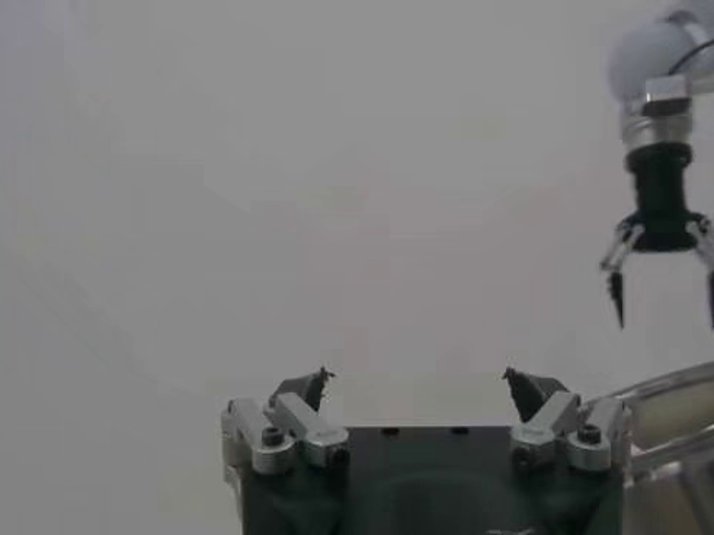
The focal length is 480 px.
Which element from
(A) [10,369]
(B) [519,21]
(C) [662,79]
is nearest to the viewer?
(C) [662,79]

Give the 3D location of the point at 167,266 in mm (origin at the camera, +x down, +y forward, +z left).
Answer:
(-1, 720, 275)

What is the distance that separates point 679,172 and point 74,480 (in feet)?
2.649

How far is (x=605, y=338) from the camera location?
2.538ft

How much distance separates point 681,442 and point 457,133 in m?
0.666

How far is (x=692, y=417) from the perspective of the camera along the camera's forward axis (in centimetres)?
46.5

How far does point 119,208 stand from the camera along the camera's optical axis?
2.402 feet

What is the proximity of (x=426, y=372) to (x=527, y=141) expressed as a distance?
1.517ft

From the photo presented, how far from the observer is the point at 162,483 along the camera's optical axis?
64.7 cm

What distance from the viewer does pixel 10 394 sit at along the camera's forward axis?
65.6 centimetres

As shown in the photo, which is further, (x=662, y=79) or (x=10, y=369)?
(x=10, y=369)

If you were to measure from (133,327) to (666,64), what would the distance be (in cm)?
72.5

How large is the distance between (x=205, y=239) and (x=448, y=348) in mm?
406

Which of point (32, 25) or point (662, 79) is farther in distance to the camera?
point (32, 25)

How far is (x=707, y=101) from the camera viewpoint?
0.971m

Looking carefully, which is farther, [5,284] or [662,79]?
[5,284]

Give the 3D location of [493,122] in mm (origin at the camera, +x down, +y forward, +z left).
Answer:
(-264, 858, -251)

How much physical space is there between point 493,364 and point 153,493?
1.678ft

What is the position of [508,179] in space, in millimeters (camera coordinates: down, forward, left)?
(-156, 832, -269)

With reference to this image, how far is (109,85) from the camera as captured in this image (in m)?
0.779

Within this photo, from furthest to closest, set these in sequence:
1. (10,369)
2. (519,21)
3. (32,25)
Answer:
(519,21)
(32,25)
(10,369)

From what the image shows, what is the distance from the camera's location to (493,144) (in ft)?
2.777

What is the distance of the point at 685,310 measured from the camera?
2.676 feet
